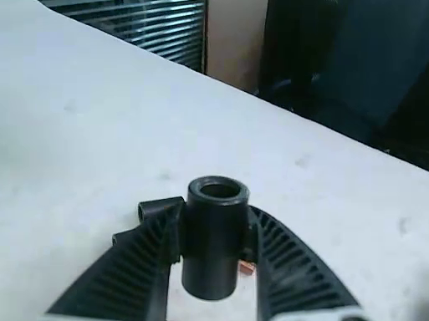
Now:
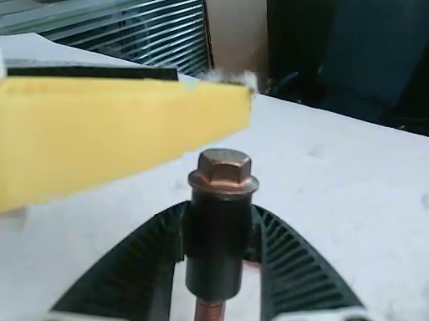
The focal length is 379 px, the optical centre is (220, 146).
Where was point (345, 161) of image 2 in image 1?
[330, 175]
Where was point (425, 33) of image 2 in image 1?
[424, 63]
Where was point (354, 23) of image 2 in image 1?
[358, 41]
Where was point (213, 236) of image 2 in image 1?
moved
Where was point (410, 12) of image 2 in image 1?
[413, 39]
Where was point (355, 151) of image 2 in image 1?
[341, 167]
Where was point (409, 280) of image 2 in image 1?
[380, 300]
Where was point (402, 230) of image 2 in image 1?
[378, 250]
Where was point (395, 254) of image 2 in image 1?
[369, 273]
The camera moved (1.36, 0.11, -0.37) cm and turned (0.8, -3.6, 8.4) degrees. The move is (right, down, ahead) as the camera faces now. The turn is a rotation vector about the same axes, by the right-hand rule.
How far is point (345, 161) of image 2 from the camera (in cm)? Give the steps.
Same point in image 1: (330, 175)
Lens distortion: small
Corrected for the turn = (330, 175) rotated by (-0.8, 3.6, -8.4) degrees = (360, 162)
Parallax in x = 360 - 345 = 15 px
Pixels from centre = 360 - 220 = 140 px
Depth = (focal length * move right - pixels from centre * move ahead) / parallax = (379 * 1.36 - 140 * (-0.37)) / 15 = (515.44 - (-51.8)) / 15 = 567.24 / 15 = 37.8 cm
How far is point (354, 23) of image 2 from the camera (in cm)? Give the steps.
Same point in image 1: (358, 41)
Lens distortion: small
Corrected for the turn = (358, 41) rotated by (-0.8, 3.6, -8.4) degrees = (368, 23)
Parallax in x = 368 - 354 = 14 px
Pixels from centre = 368 - 220 = 148 px
Depth = (focal length * move right - pixels from centre * move ahead) / parallax = (379 * 1.36 - 148 * (-0.37)) / 14 = (515.44 - (-54.76)) / 14 = 570.2 / 14 = 40.7 cm
